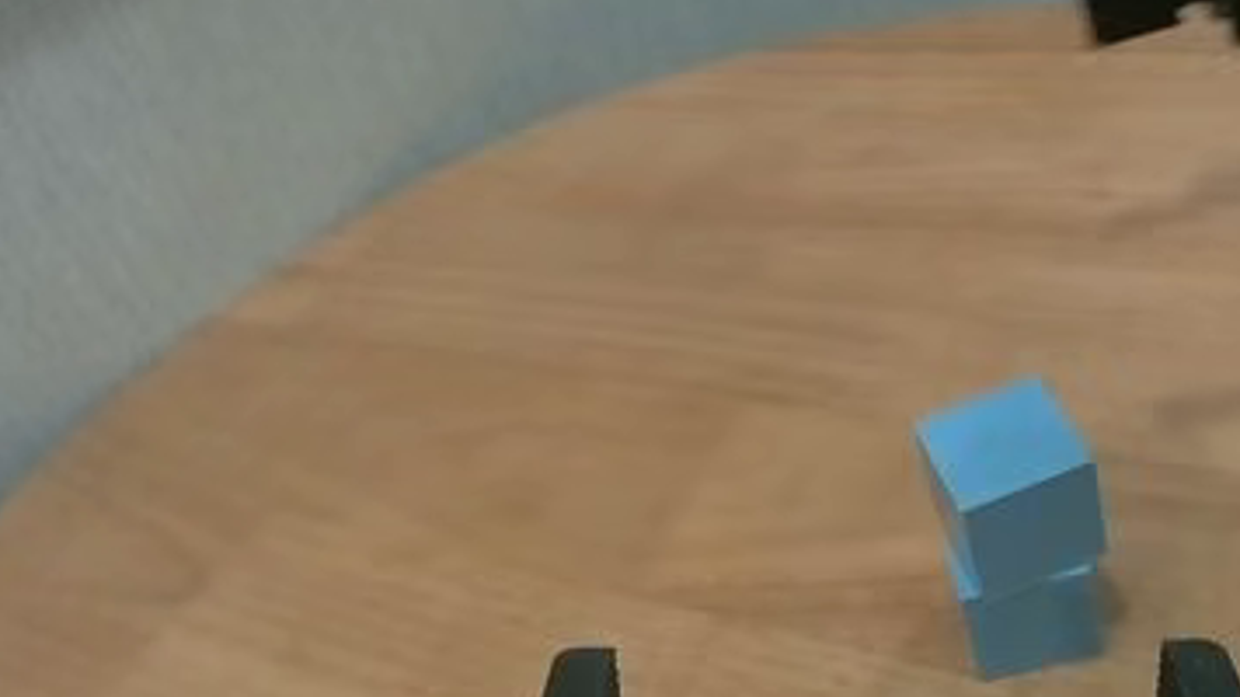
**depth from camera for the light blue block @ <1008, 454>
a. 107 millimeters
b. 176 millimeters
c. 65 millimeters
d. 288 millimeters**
d. 288 millimeters

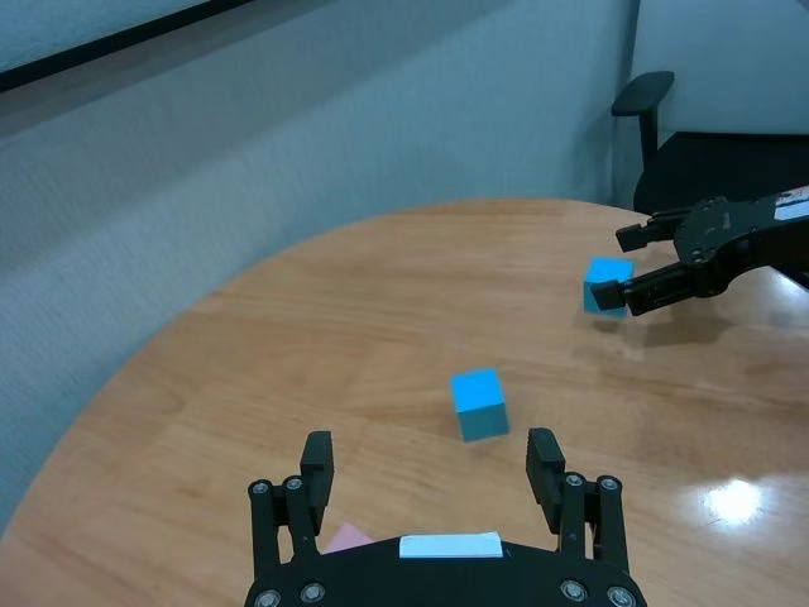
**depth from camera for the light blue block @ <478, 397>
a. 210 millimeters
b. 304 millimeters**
b. 304 millimeters

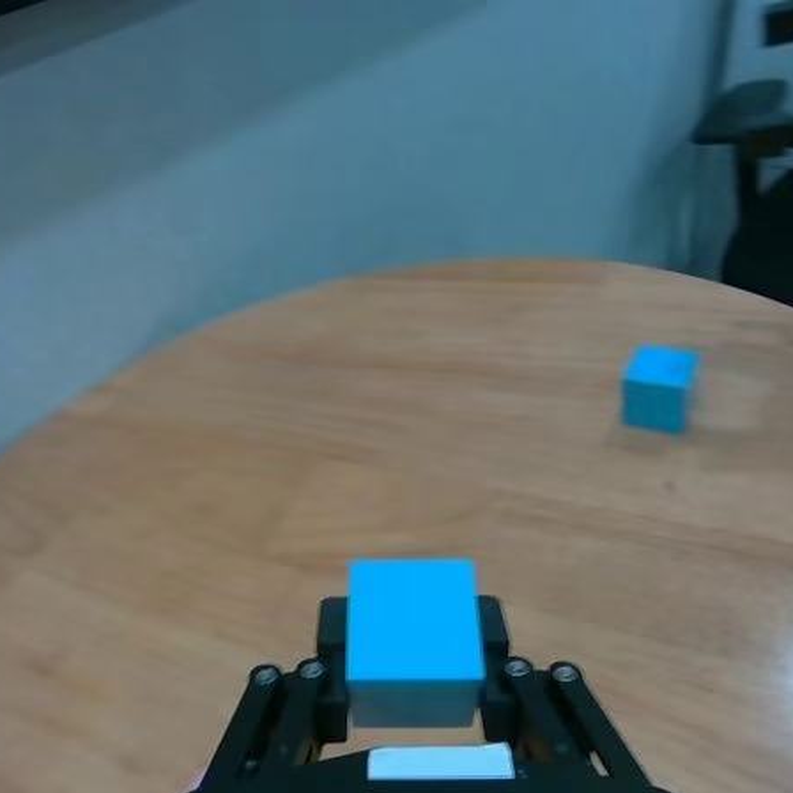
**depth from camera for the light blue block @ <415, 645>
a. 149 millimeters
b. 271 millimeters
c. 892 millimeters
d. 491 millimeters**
a. 149 millimeters

